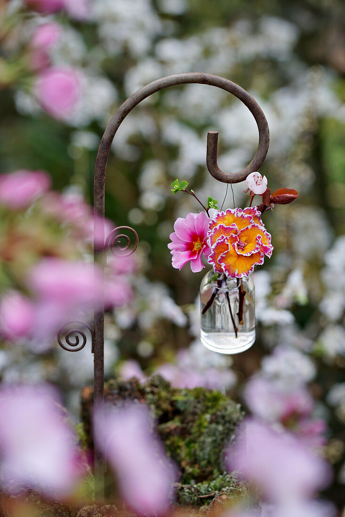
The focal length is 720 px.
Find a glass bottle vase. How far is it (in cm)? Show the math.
Location: (227, 313)
Edge pixels: (224, 275), (230, 352)
Span in the image = sqrt((230 - 224)^2 + (352 - 275)^2) = 77 px
True span: about 5.9 cm
Depth = focal length * true span / span in the image = 720 * 5.9 / 77 = 55.2 cm
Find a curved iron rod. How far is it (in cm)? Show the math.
Location: (211, 168)
Edge pixels: (99, 490), (208, 75)
Span in the image = sqrt((208 - 99)^2 + (490 - 75)^2) = 429 px
True span: about 31.0 cm
Depth = focal length * true span / span in the image = 720 * 31.0 / 429 = 52.0 cm
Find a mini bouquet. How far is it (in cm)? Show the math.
Location: (227, 260)
Edge pixels: (220, 352), (248, 175)
Span in the image = sqrt((248 - 220)^2 + (352 - 175)^2) = 179 px
True span: about 13.0 cm
Depth = focal length * true span / span in the image = 720 * 13.0 / 179 = 52.3 cm
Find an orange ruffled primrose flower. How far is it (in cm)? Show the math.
Location: (237, 241)
Edge pixels: (230, 277), (245, 208)
Span in the image = sqrt((245 - 230)^2 + (277 - 208)^2) = 71 px
True span: about 4.9 cm
Depth = focal length * true span / span in the image = 720 * 4.9 / 71 = 49.7 cm
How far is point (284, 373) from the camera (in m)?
0.814
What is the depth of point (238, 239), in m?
0.510
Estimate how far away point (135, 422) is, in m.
0.619
